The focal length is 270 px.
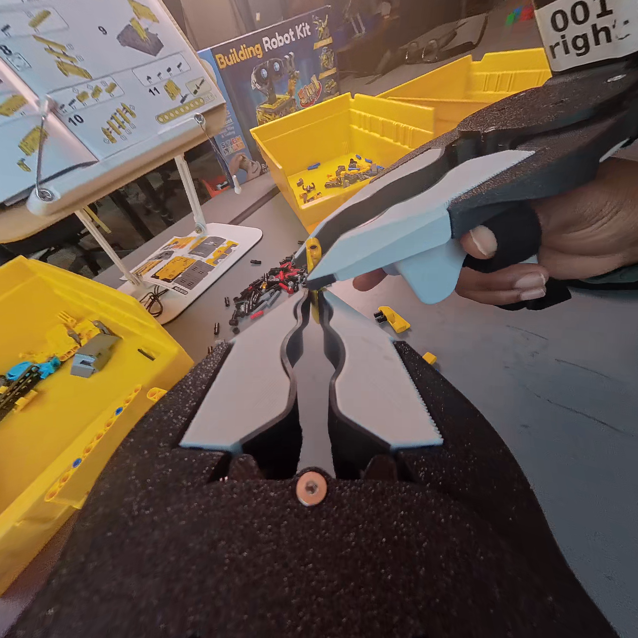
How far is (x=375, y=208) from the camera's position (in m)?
0.148

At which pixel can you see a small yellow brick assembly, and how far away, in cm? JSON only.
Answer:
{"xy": [312, 250], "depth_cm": 13.2}

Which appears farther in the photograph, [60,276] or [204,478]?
[60,276]

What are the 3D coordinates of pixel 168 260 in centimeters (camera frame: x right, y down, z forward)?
(-24.2, -9.4, 43.2)

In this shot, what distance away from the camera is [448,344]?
0.232 m

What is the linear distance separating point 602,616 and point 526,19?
54.53 inches

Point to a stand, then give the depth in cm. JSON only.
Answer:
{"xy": [133, 171], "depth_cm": 30.3}

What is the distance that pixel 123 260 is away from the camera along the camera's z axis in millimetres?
510

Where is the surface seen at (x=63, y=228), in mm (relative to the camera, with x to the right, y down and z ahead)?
(-1624, -573, 1700)

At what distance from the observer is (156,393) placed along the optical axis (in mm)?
166

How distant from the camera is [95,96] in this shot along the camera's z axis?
0.272 m

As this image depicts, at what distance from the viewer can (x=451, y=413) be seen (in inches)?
2.82

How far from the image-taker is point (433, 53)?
70.7cm

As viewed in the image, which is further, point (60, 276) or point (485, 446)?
point (60, 276)

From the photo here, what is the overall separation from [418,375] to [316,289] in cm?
6.9

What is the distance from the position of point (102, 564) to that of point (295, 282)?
0.991 feet

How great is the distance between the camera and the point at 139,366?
301mm

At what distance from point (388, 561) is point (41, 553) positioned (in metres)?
0.297

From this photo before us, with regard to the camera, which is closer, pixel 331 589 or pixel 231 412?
pixel 331 589
